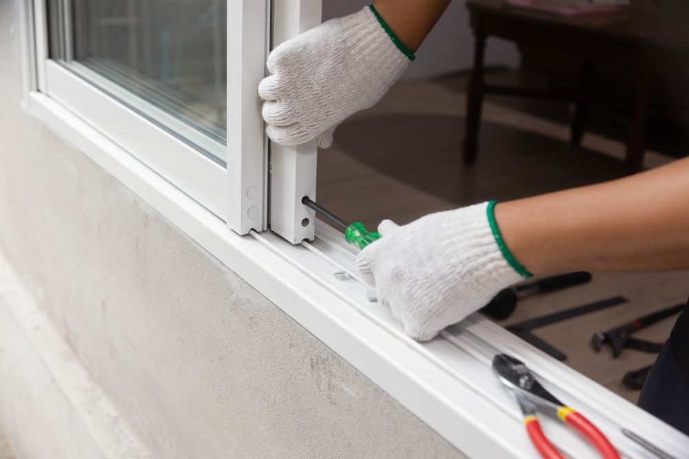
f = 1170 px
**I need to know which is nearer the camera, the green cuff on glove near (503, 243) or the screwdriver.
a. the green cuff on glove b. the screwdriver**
a. the green cuff on glove

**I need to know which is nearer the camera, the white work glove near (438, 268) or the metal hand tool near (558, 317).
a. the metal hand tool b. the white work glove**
b. the white work glove

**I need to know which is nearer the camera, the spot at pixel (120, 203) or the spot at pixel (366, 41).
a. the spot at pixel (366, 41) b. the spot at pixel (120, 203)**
a. the spot at pixel (366, 41)

